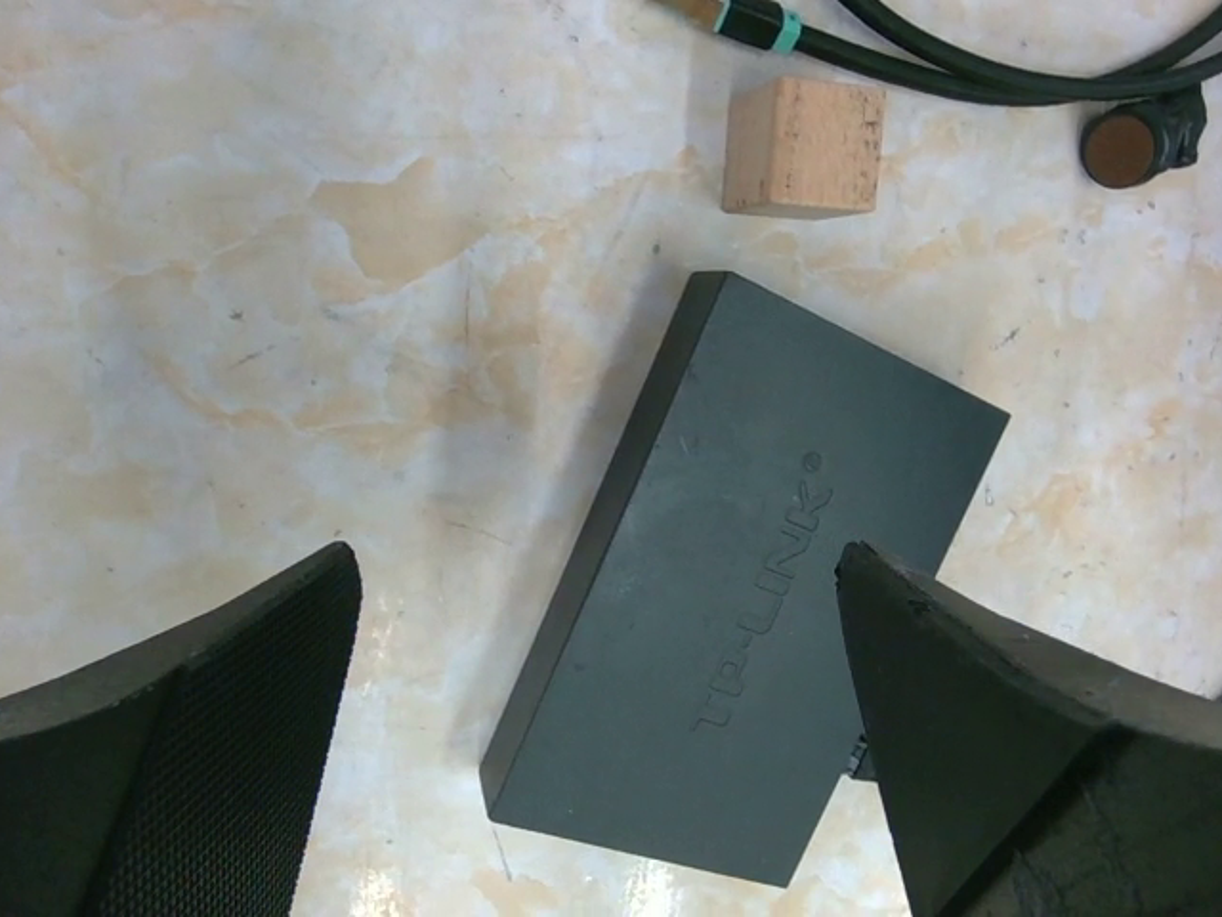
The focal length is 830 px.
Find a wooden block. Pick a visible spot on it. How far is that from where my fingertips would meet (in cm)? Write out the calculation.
Where the fingertips would meet: pixel (599, 566), depth ≈ 14.9 cm
Wooden block: pixel (808, 123), depth ≈ 20.0 cm
Ahead = object depth - fingertip depth = 20.0 - 14.9 = 5.1 cm
Right of the fingertips ≈ 5.1 cm
Down from the fingertips ≈ -10.1 cm
Straight-line distance = sqrt(ahead^2 + right^2 + down^2) = sqrt(5.1^2 + 5.1^2 + (-10.1)^2) = 12.4 cm
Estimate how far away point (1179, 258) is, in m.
0.273
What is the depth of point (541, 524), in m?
0.235
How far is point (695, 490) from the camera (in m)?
0.217
